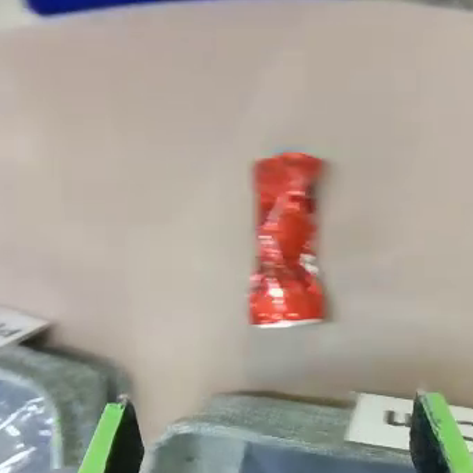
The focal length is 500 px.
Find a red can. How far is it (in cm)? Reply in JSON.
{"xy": [287, 255], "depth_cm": 34.0}
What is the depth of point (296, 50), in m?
0.39
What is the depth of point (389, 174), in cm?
36.3
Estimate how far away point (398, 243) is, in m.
0.36
